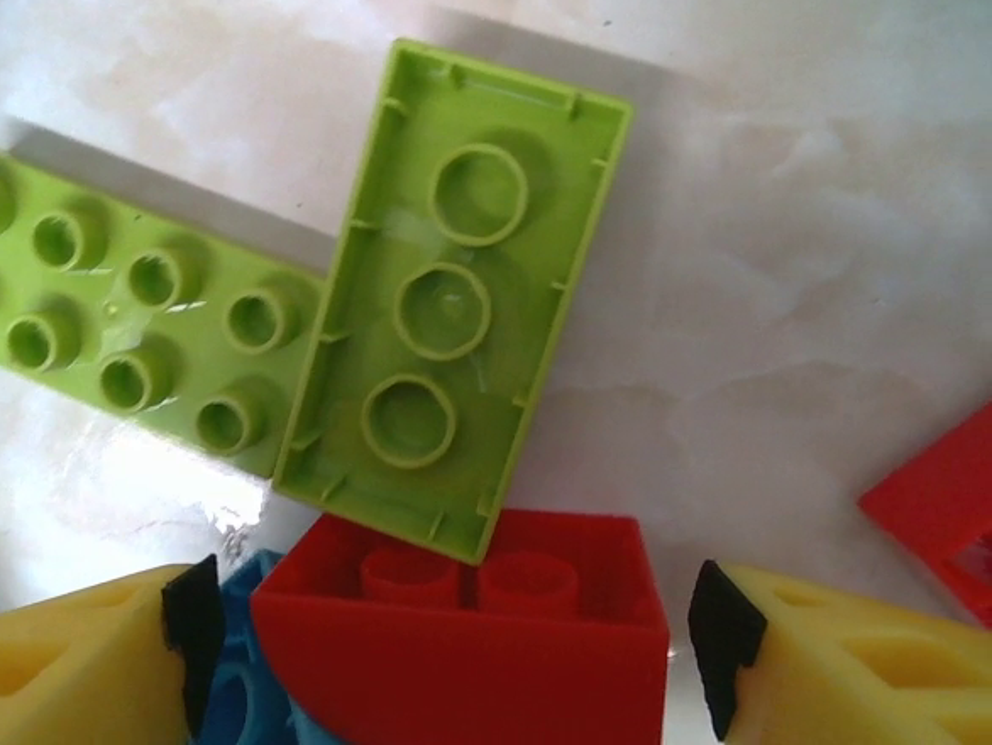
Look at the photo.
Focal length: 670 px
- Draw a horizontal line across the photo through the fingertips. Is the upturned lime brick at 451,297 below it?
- No.
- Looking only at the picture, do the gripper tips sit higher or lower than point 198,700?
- In the picture, the gripper tips appear higher than point 198,700.
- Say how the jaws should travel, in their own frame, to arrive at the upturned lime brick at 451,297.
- You'd move 0 mm to the left, 39 mm up and 16 mm forward.
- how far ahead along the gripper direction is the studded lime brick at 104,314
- Roughly 24 mm.
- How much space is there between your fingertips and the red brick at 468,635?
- It's 18 mm.
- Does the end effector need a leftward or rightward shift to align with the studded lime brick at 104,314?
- Left, as far as I can tell.
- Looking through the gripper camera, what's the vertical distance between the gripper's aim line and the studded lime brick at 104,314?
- A correction of 33 mm up.
